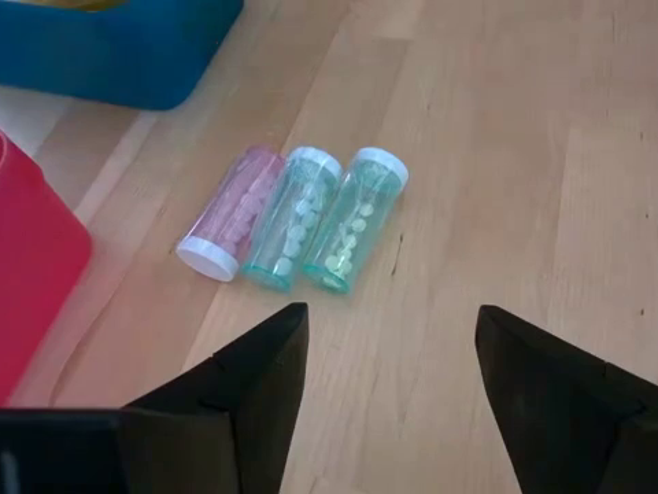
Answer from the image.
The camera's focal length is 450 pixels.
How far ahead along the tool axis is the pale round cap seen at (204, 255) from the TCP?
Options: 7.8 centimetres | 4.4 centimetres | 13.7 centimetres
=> 7.8 centimetres
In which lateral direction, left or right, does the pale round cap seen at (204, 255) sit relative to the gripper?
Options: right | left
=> left
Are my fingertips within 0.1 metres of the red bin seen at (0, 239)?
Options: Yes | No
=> No
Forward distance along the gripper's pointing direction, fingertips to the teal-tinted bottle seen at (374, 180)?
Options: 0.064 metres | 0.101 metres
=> 0.101 metres
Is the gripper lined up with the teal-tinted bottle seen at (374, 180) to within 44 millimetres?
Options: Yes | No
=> Yes
